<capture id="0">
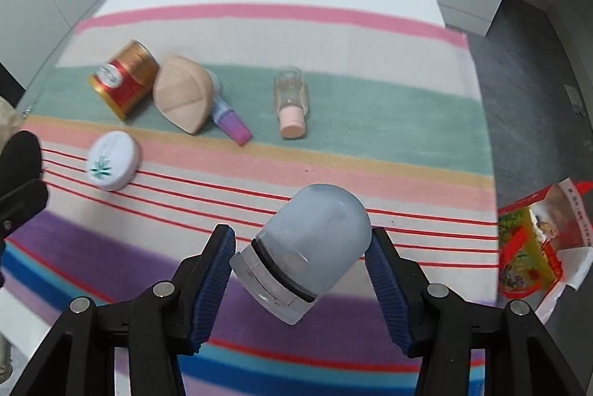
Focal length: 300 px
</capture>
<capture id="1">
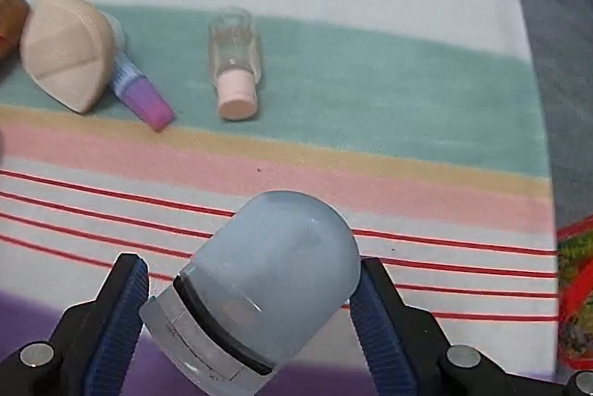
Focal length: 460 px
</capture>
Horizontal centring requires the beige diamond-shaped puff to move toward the right.
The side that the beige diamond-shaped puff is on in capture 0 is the left.
